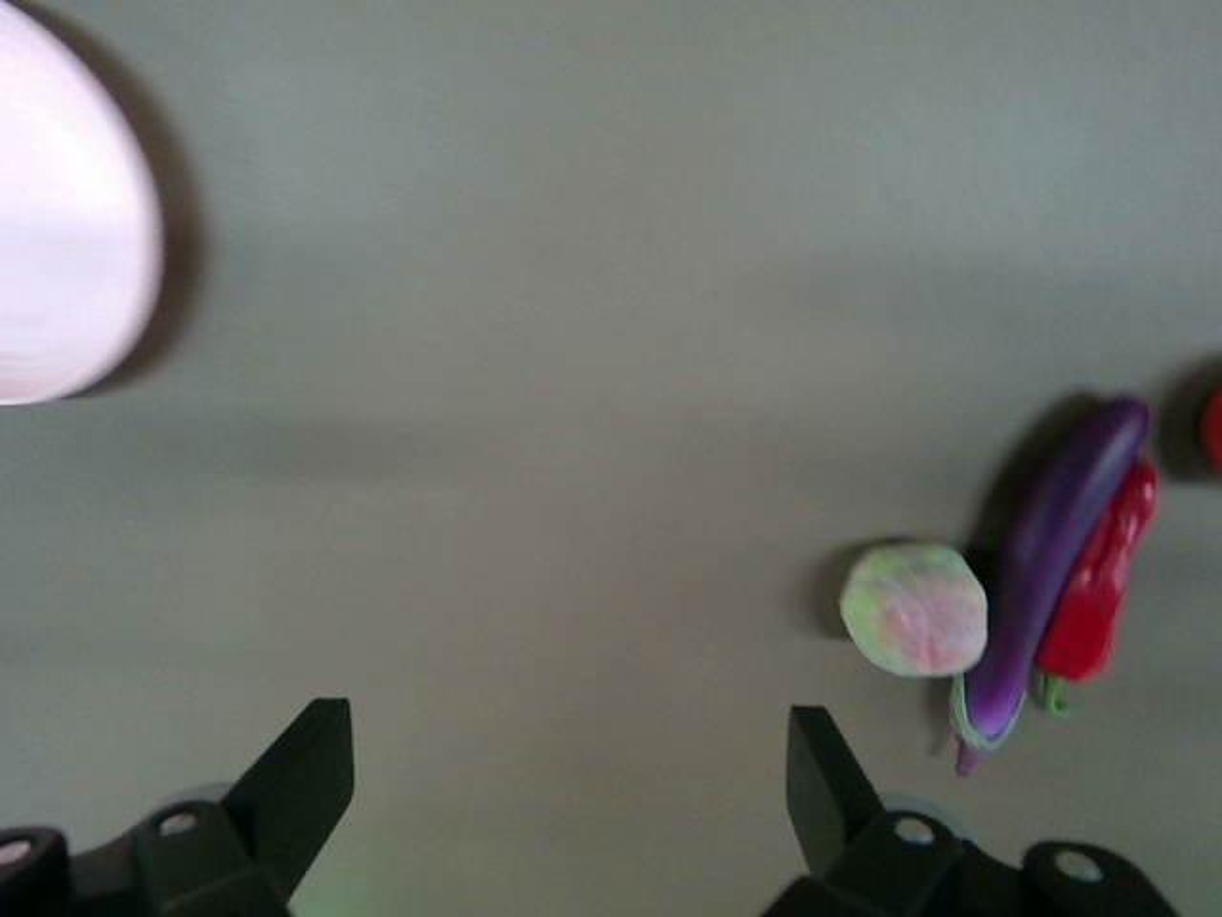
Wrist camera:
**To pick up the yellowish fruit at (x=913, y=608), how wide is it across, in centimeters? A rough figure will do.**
Width-wise, the yellowish fruit at (x=913, y=608) comes in at 8 centimeters.

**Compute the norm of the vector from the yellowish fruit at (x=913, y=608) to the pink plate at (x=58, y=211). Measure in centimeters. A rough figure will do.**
In the real scene, the yellowish fruit at (x=913, y=608) and the pink plate at (x=58, y=211) are separated by 49 centimeters, point to point.

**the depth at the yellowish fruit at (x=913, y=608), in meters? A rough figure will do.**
The yellowish fruit at (x=913, y=608) is at a depth of 0.40 meters.

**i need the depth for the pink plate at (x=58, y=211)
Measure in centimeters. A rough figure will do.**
The pink plate at (x=58, y=211) sits 37 centimeters from the camera.

